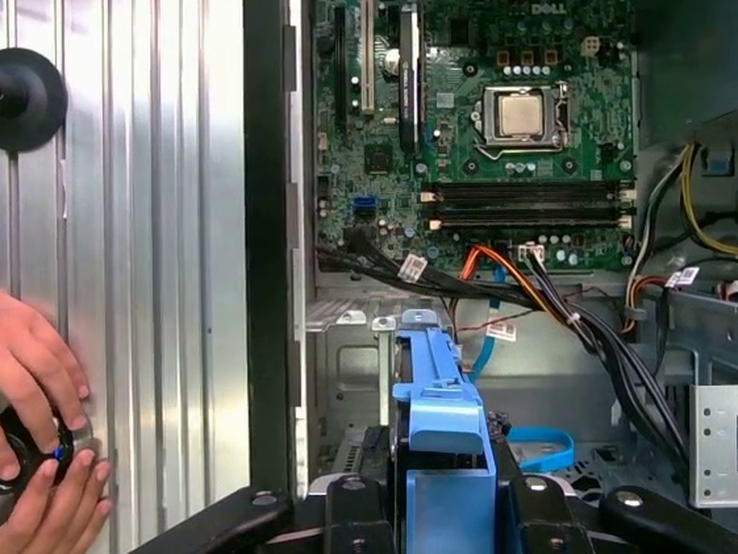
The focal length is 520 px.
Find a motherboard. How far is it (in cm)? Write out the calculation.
Pixel: (474, 79)
Opposite edges: (316, 102), (632, 102)
Apparent size = 632 - 316 = 316 px
True size ~ 24.2 cm
Distance = focal length * true size / apparent size = 520 * 24.2 / 316 = 39.8 cm
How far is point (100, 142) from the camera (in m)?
0.423
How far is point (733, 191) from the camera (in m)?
0.406
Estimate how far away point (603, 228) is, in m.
0.396
